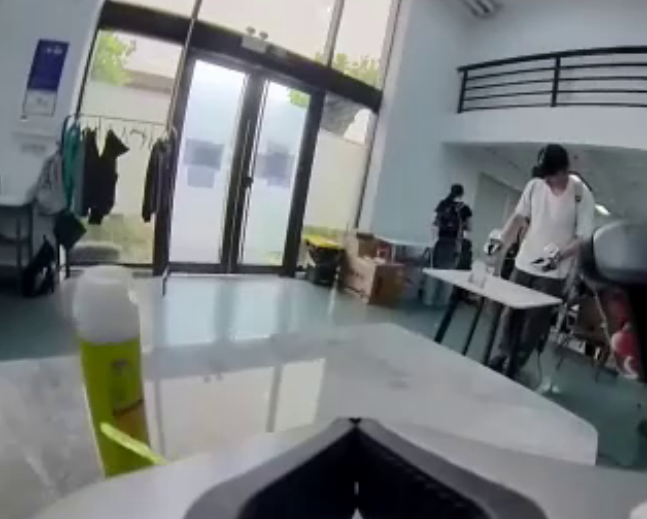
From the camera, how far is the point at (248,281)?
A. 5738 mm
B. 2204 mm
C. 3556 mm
C
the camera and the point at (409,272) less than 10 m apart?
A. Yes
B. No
A
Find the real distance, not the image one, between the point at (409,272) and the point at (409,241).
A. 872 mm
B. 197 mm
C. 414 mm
C
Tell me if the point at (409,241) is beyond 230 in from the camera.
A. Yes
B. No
B
